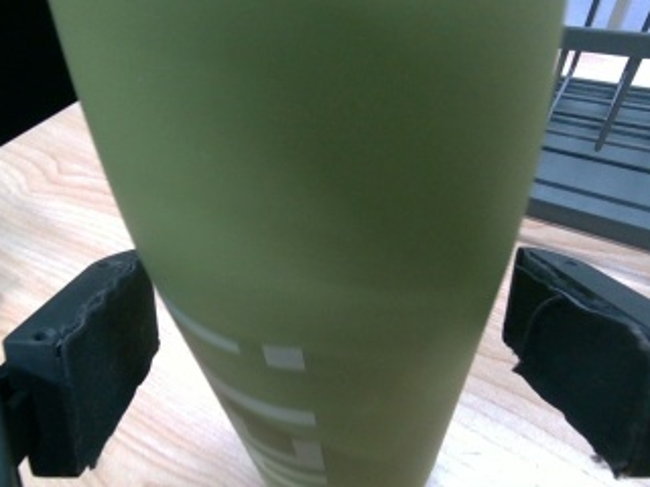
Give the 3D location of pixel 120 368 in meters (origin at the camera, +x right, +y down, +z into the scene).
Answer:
(-0.037, 0.022, 0.077)

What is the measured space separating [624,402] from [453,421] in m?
0.124

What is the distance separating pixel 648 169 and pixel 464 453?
18.5cm

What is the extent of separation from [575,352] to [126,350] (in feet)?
0.260

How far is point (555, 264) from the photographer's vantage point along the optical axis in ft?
0.281

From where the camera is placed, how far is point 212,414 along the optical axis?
0.191 m

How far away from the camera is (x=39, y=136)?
1.229ft

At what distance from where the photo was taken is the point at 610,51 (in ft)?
0.627

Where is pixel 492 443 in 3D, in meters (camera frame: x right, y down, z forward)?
(0.065, 0.078, 0.177)

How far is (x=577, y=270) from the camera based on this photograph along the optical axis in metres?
0.083

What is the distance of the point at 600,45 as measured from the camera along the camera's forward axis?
192mm

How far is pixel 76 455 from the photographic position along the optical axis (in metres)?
0.066

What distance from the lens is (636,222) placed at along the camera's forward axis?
9.13 inches

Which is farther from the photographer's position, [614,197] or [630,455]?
[614,197]

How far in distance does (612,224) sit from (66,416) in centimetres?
25.7

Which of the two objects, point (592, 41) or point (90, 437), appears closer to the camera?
point (90, 437)

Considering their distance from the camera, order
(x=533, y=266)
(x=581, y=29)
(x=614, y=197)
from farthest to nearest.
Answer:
(x=614, y=197) → (x=581, y=29) → (x=533, y=266)

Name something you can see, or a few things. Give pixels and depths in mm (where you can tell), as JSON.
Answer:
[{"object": "bottle", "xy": [311, 203]}, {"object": "basket", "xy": [636, 153], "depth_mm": 256}]
